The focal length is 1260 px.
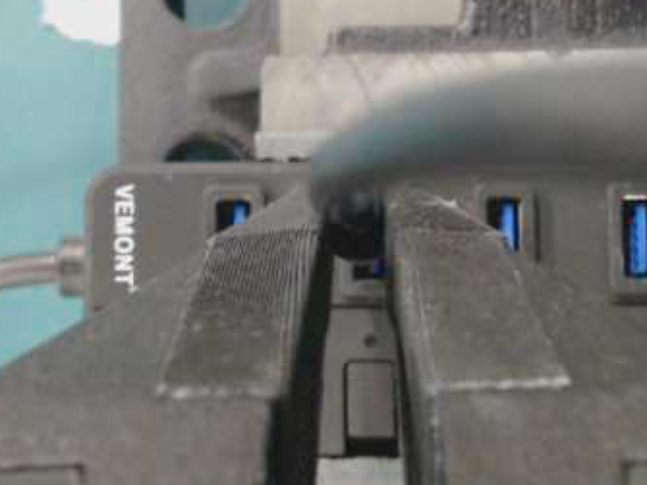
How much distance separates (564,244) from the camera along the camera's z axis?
0.19m

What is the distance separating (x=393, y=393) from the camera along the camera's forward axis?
19.3 cm

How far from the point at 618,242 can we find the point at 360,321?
0.138ft

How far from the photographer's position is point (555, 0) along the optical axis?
202 mm

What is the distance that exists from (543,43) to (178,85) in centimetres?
7.8

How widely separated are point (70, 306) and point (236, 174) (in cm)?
7.4

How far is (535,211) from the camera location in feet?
0.64

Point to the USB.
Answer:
[364, 236]

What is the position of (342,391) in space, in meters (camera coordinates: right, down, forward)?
(0.003, 0.023, 0.194)

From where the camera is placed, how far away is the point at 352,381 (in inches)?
7.65

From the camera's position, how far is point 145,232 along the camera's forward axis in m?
0.19

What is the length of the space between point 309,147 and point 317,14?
0.04m

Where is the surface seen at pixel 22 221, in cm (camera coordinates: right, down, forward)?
(-6.1, -0.4, 25.3)

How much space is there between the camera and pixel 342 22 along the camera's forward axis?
0.22m

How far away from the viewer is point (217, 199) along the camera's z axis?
193mm
